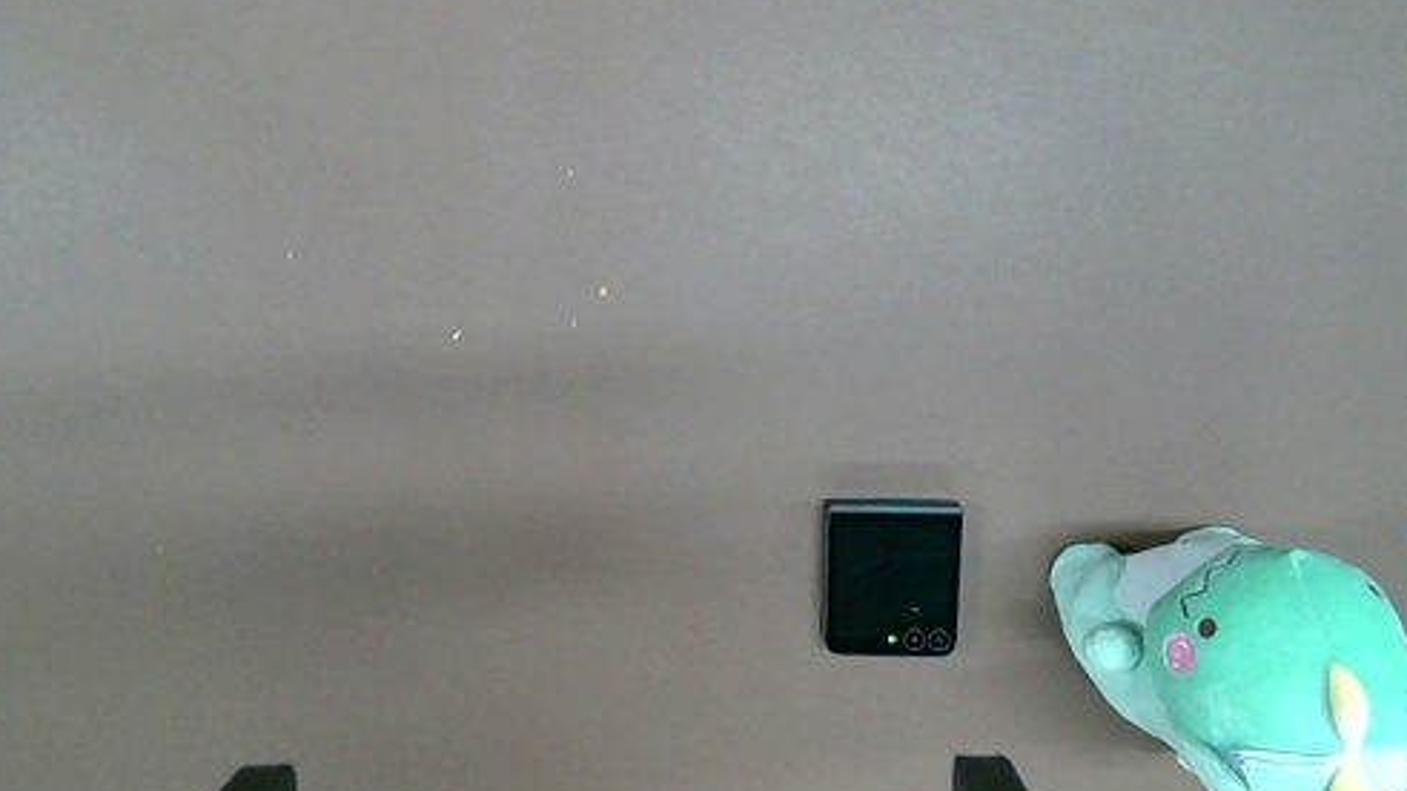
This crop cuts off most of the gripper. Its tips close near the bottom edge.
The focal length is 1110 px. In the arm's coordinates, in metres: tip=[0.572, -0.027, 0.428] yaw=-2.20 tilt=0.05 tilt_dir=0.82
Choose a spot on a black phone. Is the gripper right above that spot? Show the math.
Black phone: pixel (886, 551)
Spot straight below the gripper: (713, 400)
Gap right in the image ≈ 0.090 m
Gap up in the image ≈ -0.080 m
Image right, in the arm's axes = (cos(yaw), sin(yaw)) = (cos(-2.20), sin(-2.20)) = (-0.589, -0.808)
Image up, in the arm's axes = (-sin(yaw), cos(yaw)) = (0.808, -0.589)
Move = gap right · image right + gap up · image up = 0.090 · (-0.589, -0.808) + (-0.080) · (0.808, -0.589) = (-0.118, -0.026) m
Goal = tip + move = (0.572, -0.027) + (-0.118, -0.026) = (0.454, -0.053) m
Distance to move = √((-0.118)² + (-0.026)²) = 0.121 m
Lined up (within 0.02 m)? 0.121 ≥ 0.02, so no
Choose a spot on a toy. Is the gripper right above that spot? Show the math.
Toy: pixel (1245, 652)
Spot straight below the gripper: (713, 400)
Gap right in the image ≈ 0.210 m
Gap up in the image ≈ -0.080 m
Image right, in the arm's axes = (cos(yaw), sin(yaw)) = (cos(-2.20), sin(-2.20)) = (-0.589, -0.808)
Image up, in the arm's axes = (-sin(yaw), cos(yaw)) = (0.808, -0.589)
Move = gap right · image right + gap up · image up = 0.210 · (-0.589, -0.808) + (-0.080) · (0.808, -0.589) = (-0.188, -0.123) m
Goal = tip + move = (0.572, -0.027) + (-0.188, -0.123) = (0.384, -0.150) m
Distance to move = √((-0.188)² + (-0.123)²) = 0.225 m
Lined up (within 0.02 m)? 0.225 ≥ 0.02, so no
